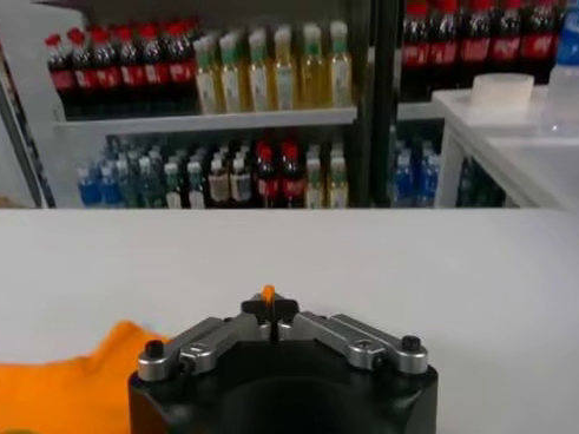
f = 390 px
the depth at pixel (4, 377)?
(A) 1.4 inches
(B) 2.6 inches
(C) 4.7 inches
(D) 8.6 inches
(D)
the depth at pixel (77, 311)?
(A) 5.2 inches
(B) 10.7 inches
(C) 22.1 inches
(B)
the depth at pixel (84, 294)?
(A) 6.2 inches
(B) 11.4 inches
(B)
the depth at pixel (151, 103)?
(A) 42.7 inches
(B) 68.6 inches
(A)
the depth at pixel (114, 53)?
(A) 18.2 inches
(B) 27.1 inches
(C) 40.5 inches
(C)
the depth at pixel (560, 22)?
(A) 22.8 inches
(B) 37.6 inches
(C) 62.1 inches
(B)
